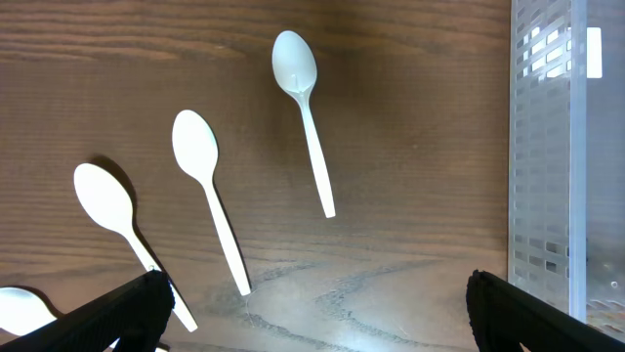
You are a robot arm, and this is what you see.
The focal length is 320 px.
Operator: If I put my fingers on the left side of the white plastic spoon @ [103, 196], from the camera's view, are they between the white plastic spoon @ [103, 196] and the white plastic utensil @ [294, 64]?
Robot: no
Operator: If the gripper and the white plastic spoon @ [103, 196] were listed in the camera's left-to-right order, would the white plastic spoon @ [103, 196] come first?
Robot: yes
